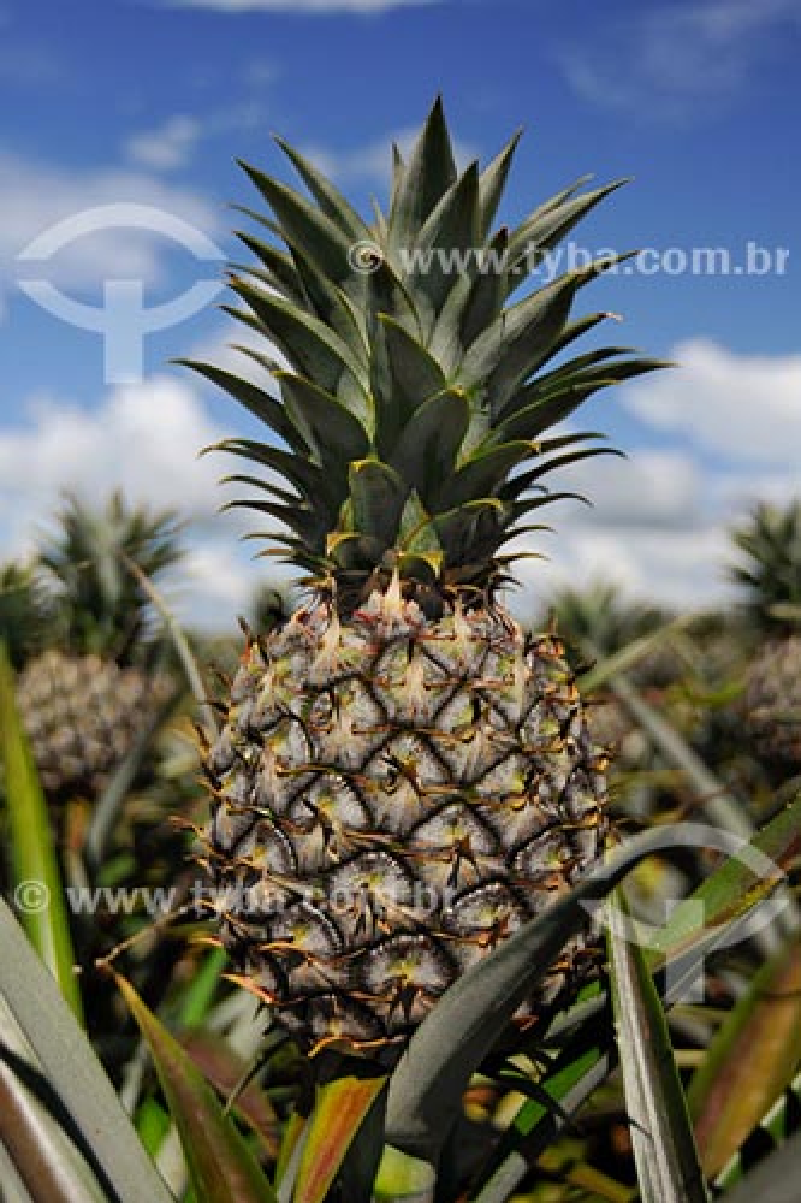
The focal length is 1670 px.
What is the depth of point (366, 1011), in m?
0.494
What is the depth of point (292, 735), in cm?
50.5
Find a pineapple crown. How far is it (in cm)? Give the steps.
Position in the image: (412, 371)
Endpoints: (378, 583), (441, 107)
Span in pixels = sqrt((441 - 378)^2 + (583 - 107)^2) = 480 px
Actual span ≈ 15.2 cm
Distance = focal length * actual span / span in pixels = 1670 * 15.2 / 480 = 52.9 cm
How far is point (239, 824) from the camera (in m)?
0.511
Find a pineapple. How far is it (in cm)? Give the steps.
Position in the image: (400, 600)
Endpoints: (386, 1055), (436, 109)
Span in pixels = sqrt((436 - 386)^2 + (1055 - 109)^2) = 947 px
Actual span ≈ 29.1 cm
Distance = focal length * actual span / span in pixels = 1670 * 29.1 / 947 = 51.3 cm
